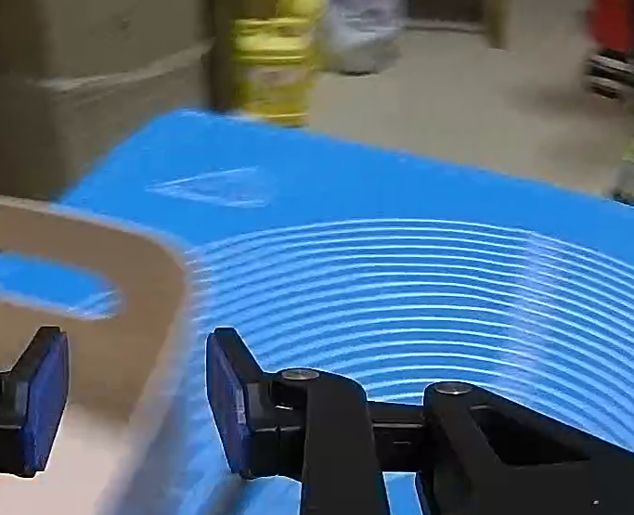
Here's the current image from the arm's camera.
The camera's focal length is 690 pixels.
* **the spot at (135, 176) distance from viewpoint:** 0.53 m
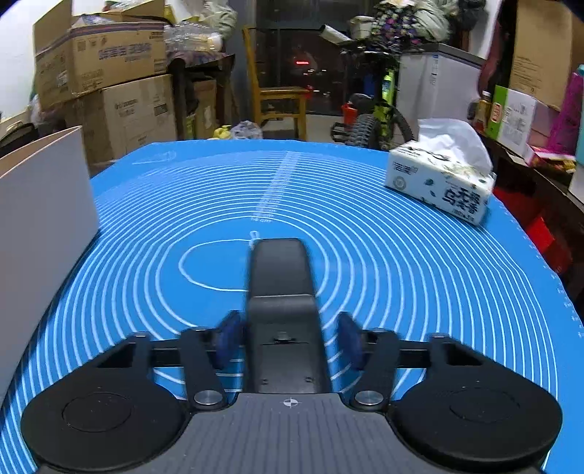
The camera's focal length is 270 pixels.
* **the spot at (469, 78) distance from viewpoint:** 0.86 m
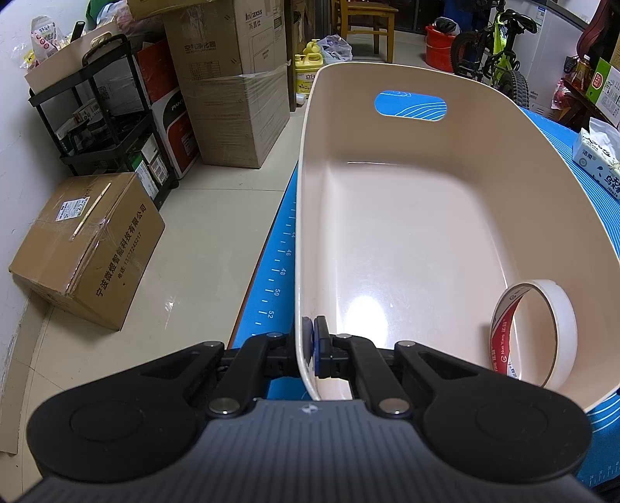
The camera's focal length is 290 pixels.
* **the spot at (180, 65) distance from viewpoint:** 0.69 m
